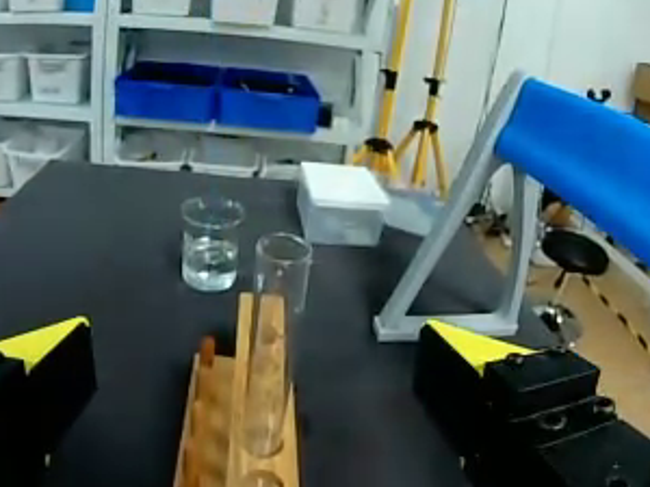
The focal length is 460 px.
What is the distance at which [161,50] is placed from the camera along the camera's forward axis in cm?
208.0

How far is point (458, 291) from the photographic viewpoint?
0.547m

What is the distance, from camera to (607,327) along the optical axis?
6.116ft

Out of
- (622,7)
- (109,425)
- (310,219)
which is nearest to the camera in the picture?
(109,425)

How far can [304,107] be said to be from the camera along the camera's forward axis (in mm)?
1783

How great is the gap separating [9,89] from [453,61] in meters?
2.296

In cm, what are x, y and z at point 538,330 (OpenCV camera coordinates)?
(24.8, 10.8, 48.6)

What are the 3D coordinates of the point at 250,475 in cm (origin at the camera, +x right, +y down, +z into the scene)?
(-3.3, 11.7, 20.6)

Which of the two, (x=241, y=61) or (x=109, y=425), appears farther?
(x=241, y=61)

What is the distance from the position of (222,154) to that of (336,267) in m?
1.700

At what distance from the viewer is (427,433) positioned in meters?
0.349

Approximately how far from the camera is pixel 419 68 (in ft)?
7.584

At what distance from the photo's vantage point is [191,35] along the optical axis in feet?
6.793

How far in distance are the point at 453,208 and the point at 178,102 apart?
60.80 inches

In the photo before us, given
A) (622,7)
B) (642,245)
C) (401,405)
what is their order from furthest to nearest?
(622,7)
(401,405)
(642,245)

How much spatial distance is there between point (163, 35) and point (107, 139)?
689 mm

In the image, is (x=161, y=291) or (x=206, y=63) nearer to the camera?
(x=161, y=291)

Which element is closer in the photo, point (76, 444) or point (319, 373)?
point (76, 444)

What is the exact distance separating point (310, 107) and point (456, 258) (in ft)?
4.357

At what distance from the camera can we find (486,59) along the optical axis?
2.365 meters

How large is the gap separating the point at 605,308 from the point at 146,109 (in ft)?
7.732

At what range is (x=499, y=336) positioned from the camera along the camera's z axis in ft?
1.542

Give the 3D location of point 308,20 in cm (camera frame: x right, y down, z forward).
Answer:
(-4.8, -88.2, 166.8)
